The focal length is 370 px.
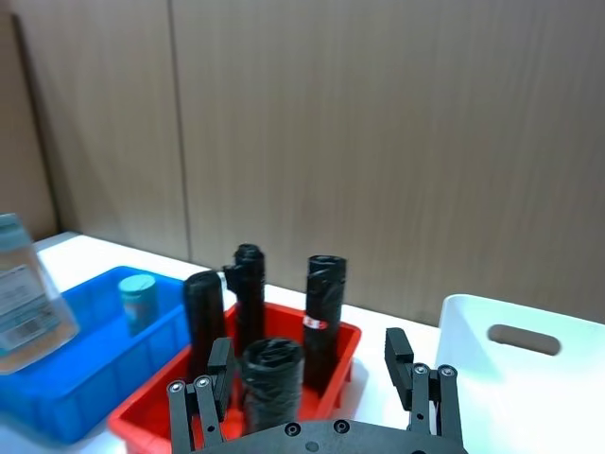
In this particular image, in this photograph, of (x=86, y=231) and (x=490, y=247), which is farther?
(x=86, y=231)

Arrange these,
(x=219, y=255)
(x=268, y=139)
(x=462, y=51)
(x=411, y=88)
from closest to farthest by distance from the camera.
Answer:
(x=462, y=51) < (x=411, y=88) < (x=268, y=139) < (x=219, y=255)

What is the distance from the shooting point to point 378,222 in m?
0.584

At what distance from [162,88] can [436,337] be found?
631 mm

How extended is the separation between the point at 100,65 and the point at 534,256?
2.659 feet

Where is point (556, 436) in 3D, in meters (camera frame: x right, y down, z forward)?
(0.280, 0.229, 0.404)

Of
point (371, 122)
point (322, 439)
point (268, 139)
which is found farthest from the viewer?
point (268, 139)

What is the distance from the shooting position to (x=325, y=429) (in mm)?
109

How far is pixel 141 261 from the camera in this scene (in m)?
0.774

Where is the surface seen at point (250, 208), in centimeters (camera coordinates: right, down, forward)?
(-9.0, -3.4, 67.2)

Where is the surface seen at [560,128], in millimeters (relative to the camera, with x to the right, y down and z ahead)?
(318, -122, 452)

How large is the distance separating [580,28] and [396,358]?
47.6 cm

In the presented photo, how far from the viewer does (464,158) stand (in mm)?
505

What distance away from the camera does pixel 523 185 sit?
48.7 cm

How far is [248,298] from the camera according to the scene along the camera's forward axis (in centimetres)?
46.3

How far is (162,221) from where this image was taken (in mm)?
770

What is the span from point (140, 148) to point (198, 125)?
0.154 m

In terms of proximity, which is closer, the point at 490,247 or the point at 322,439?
the point at 322,439

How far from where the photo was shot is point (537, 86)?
0.448 m

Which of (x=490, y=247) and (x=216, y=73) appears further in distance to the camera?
(x=216, y=73)

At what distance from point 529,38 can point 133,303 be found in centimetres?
60.5

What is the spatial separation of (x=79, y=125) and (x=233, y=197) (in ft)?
1.279

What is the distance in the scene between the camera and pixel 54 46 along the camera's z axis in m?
0.735
